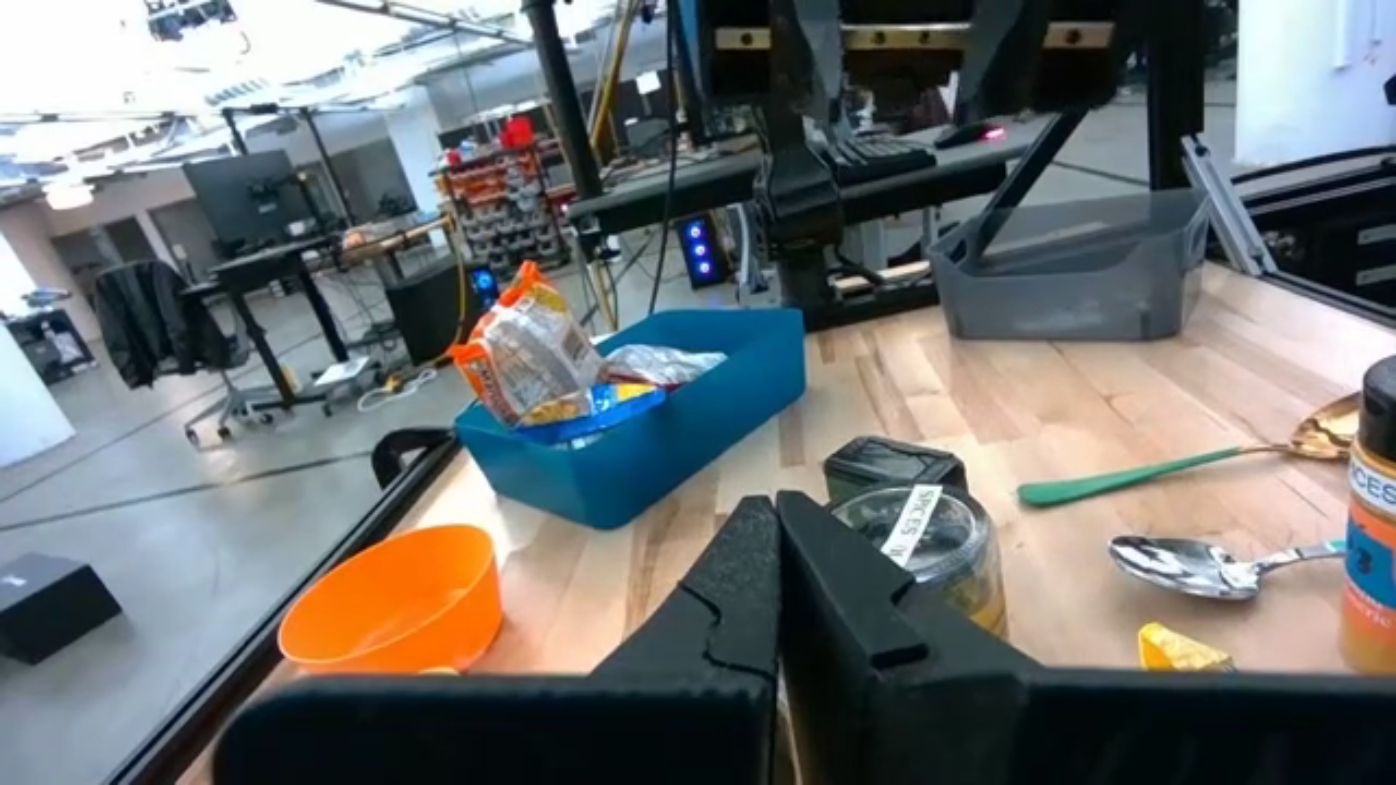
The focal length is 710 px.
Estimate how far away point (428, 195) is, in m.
4.810
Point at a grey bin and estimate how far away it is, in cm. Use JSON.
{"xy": [1126, 264], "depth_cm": 51.3}
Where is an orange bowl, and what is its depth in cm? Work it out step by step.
Position in the image: (404, 602)
Edges: (293, 605), (498, 596)
Size in the image = √((498 − 293)² + (605 − 596)²) = 205 px
True size ≈ 11.8 cm
Distance from the camera = focal length × true size / size in the image = 710 × 11.8 / 205 = 40.9 cm
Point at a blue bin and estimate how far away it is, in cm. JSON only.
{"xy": [594, 482], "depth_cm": 46.5}
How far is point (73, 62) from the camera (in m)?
4.189
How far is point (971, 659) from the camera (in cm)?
5.9
